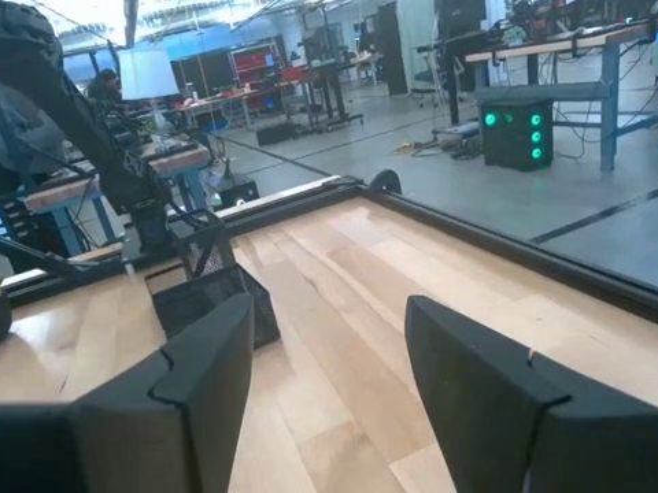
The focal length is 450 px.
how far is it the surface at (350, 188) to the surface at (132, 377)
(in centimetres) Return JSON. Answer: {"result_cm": 76}
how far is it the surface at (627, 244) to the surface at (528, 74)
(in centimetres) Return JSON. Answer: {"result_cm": 196}
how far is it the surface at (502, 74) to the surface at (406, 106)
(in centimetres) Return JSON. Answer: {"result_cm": 121}
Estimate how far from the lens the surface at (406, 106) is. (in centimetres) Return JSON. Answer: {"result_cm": 473}
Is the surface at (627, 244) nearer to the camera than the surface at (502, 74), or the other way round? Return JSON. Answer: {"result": "surface at (627, 244)"}
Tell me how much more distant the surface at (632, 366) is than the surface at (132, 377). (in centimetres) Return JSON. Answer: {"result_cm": 26}
